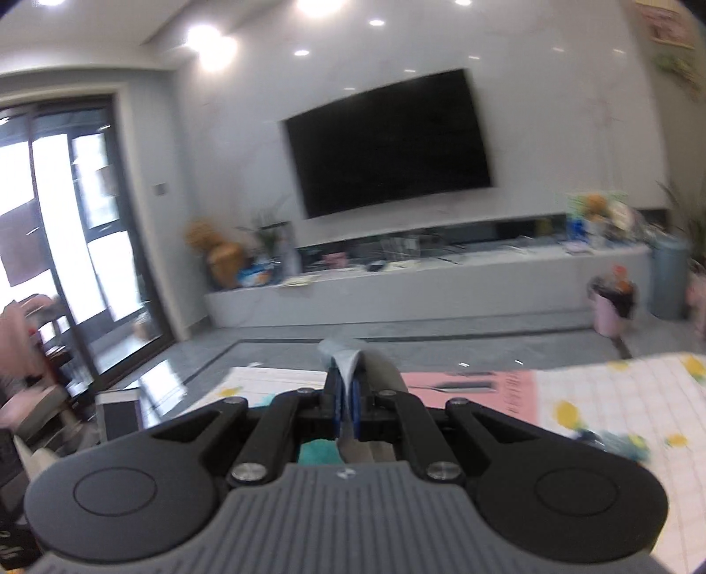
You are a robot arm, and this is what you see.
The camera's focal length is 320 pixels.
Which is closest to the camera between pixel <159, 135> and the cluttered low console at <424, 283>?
the cluttered low console at <424, 283>

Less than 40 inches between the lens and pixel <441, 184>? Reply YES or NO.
NO

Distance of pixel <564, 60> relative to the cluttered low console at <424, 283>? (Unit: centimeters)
157.5 centimeters

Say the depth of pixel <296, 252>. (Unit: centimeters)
228.8 centimeters

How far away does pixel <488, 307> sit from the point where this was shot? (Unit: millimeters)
1663 millimeters

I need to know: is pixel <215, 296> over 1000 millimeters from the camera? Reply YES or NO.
YES

